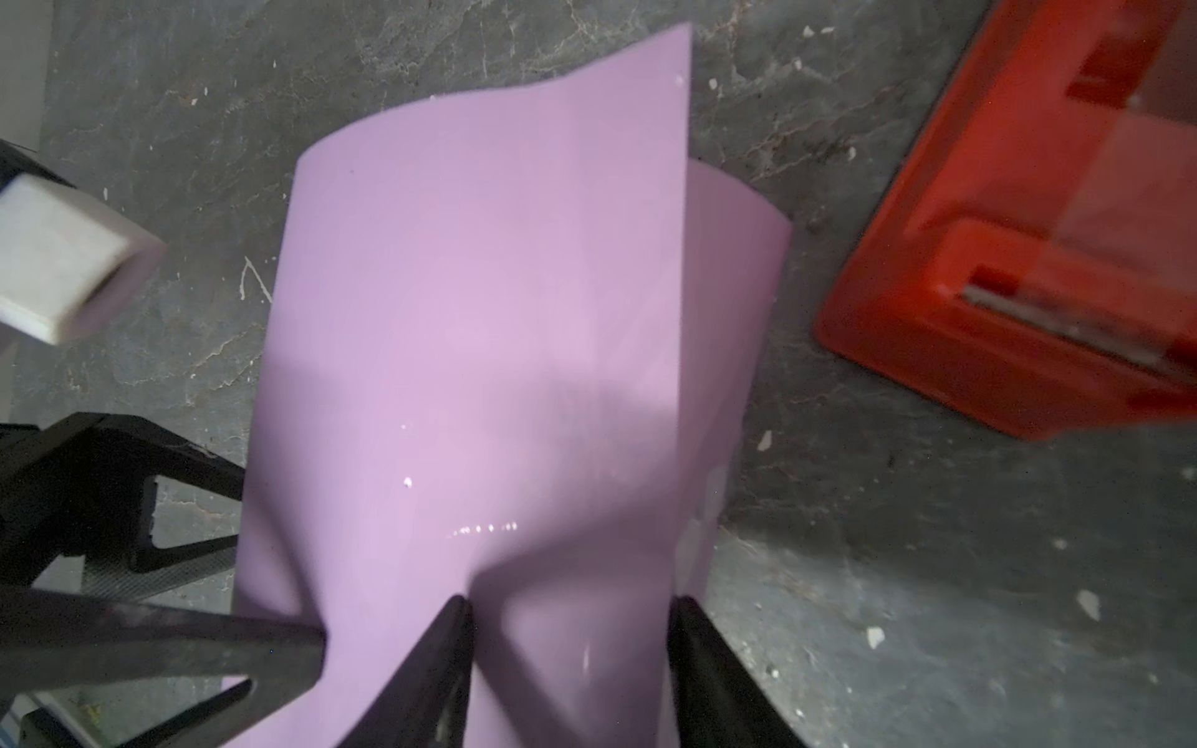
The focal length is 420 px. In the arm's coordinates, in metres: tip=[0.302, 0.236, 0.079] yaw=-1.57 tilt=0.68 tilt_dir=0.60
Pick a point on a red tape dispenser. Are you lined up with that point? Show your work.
Red tape dispenser: pixel (1037, 259)
Going straight down, the gripper lands at: (568, 614)
Error right in the image ≈ 0.082 m
Error up in the image ≈ 0.065 m
Image right, in the arm's axes = (cos(yaw), sin(yaw)) = (cos(-1.57), sin(-1.57)) = (0.001, -1.000)
Image up, in the arm's axes = (-sin(yaw), cos(yaw)) = (1.000, 0.001)
Move = error right × image right + error up × image up = 0.082 × (0.001, -1.000) + 0.065 × (1.000, 0.001) = (0.065, -0.082) m
New position = tip + move = (0.302, 0.236) + (0.065, -0.082) = (0.367, 0.154) m
Length of the move = √(0.065² + (-0.082)²) = 0.105 m
Lined up (within 0.02 m)? 0.105 ≥ 0.02, so no
